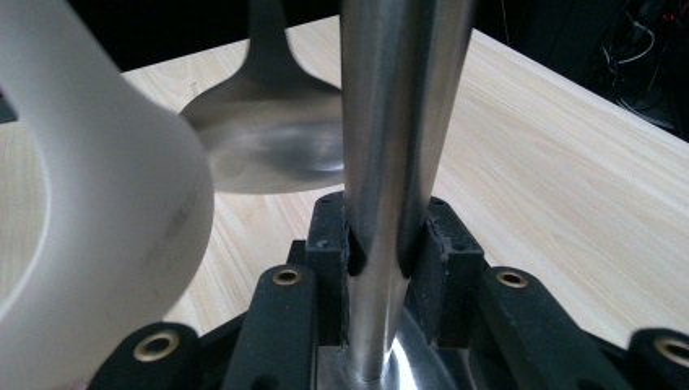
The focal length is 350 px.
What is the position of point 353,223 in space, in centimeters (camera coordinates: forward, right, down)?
(7.7, 0.2, 0.6)

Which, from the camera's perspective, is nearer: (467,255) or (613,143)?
(467,255)

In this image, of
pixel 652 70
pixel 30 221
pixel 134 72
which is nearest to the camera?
pixel 30 221

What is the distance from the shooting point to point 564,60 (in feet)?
3.697

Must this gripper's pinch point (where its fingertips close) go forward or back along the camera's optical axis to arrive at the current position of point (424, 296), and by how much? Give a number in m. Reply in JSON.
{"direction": "back", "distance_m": 0.029}

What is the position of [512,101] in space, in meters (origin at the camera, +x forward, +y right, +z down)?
(0.348, 0.167, -0.092)

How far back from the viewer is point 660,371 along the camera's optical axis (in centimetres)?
5.1

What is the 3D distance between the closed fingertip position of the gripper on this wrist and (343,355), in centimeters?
10.9

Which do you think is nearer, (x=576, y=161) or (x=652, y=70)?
(x=576, y=161)

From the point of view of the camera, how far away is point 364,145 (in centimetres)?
5.9

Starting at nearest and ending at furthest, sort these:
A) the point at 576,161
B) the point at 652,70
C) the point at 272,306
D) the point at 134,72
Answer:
the point at 272,306, the point at 576,161, the point at 134,72, the point at 652,70

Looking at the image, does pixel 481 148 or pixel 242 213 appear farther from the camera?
pixel 481 148

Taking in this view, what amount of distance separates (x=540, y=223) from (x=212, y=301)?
0.231 meters

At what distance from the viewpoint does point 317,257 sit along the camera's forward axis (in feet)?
0.240

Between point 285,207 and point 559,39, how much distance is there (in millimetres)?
1223

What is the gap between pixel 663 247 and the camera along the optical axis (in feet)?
0.787

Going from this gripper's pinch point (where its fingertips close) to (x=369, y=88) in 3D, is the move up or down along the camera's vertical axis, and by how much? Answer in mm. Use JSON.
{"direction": "up", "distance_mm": 22}

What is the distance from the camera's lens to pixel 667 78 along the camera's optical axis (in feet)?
4.378

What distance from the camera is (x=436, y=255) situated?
0.248 ft

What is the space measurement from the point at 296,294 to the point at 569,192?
0.279 metres

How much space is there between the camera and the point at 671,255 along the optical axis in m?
0.236

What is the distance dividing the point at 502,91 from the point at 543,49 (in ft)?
3.351

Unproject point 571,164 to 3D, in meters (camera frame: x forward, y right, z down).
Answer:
(0.292, 0.189, -0.025)

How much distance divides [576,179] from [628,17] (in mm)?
1267

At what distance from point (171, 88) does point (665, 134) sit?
18.81 inches

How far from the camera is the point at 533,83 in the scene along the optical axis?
0.368m

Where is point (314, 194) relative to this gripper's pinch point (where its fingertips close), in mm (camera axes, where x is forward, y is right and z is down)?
(161, -32, -7)
